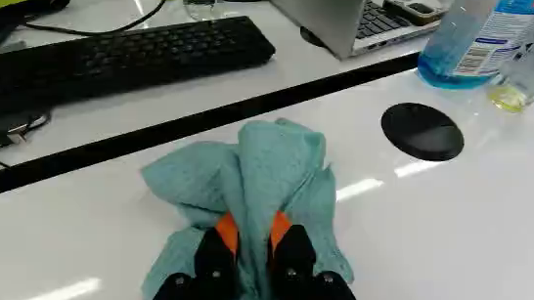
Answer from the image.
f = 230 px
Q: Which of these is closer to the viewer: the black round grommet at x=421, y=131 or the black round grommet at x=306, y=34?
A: The black round grommet at x=421, y=131
